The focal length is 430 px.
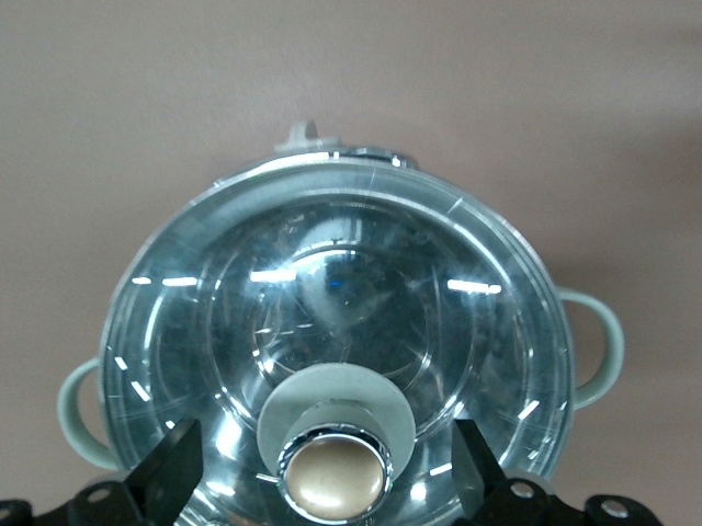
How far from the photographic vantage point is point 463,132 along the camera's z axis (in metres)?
0.32

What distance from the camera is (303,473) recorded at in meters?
0.15

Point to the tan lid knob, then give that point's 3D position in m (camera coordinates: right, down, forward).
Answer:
[335, 475], at (-0.007, 0.075, 0.154)

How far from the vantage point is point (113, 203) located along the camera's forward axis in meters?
0.33

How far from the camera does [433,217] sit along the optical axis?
198 millimetres

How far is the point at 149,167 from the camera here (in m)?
0.32

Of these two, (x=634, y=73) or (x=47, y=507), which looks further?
(x=47, y=507)

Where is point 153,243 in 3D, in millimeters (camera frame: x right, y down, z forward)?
(-95, -11, 200)

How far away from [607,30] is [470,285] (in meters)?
0.24

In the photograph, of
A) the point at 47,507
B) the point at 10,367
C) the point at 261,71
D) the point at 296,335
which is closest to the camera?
the point at 296,335

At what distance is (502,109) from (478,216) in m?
0.17

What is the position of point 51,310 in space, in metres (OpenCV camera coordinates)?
(-0.247, 0.035, 0.343)

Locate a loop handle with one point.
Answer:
[614, 347]

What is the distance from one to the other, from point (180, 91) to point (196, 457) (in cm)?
26.7

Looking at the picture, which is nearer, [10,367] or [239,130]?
[239,130]

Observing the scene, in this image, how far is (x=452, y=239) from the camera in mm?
201

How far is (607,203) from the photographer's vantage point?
13.10 inches

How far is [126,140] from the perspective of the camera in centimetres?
31.8

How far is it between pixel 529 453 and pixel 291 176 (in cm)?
17.8
